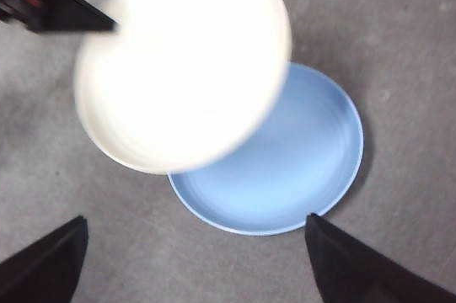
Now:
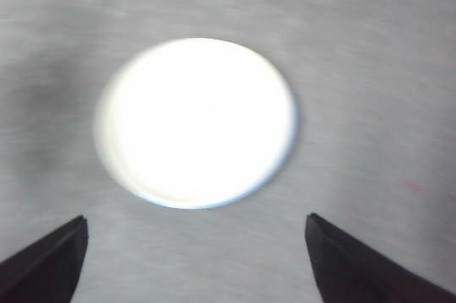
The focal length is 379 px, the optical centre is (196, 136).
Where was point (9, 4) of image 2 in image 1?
hidden
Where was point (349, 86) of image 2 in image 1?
[427, 115]
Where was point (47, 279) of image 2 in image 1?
on the gripper
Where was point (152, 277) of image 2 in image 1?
[196, 301]
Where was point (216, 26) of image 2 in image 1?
hidden
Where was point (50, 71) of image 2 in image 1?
hidden
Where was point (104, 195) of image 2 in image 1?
[154, 209]
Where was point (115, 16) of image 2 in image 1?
hidden
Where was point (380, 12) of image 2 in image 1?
out of view
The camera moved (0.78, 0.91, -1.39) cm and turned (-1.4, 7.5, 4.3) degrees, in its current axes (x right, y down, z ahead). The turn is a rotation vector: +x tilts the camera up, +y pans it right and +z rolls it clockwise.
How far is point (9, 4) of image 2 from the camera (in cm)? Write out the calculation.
Same point in image 1: hidden, so can't triangulate
Depth ≈ 60.3 cm
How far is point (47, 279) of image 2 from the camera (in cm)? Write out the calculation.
Same point in image 1: it moves with the camera, so can't triangulate
Depth ≈ 9.5 cm
